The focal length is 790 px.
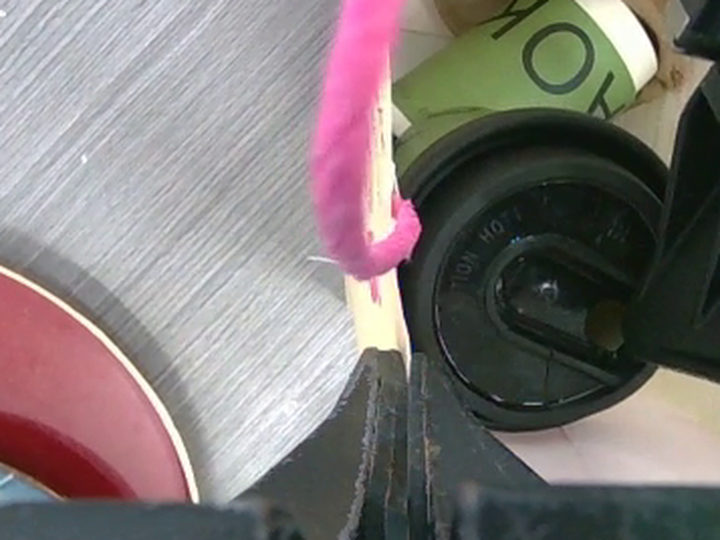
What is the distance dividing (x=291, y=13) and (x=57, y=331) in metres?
0.184

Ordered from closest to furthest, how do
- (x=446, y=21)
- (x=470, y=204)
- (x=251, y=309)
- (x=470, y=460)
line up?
(x=470, y=460)
(x=470, y=204)
(x=446, y=21)
(x=251, y=309)

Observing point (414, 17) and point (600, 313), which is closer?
point (600, 313)

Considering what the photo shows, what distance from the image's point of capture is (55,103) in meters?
0.375

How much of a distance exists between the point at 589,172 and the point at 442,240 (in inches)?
1.58

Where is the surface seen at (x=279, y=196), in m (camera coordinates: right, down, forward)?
(-0.038, -0.036, 0.387)

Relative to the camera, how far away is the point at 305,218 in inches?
15.34

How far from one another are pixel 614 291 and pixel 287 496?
13.7 centimetres

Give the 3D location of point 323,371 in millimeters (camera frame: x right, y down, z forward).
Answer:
(-18, 51, 403)

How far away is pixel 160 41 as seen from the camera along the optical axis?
1.224 feet

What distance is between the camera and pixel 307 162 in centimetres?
38.6

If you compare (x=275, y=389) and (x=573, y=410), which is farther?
(x=275, y=389)

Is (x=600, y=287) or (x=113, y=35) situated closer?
(x=600, y=287)

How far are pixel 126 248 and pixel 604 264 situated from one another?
25.9 centimetres

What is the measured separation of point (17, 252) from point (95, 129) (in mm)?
69

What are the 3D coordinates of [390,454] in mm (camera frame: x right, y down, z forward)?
(4, 22, 96)

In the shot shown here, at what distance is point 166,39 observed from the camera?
373 millimetres

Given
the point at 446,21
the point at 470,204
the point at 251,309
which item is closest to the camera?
the point at 470,204

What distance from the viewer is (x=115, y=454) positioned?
39.5 centimetres

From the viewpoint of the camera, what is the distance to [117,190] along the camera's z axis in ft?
1.257

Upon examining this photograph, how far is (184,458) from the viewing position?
37.8 centimetres

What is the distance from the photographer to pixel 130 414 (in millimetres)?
388

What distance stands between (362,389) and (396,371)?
0.039ft
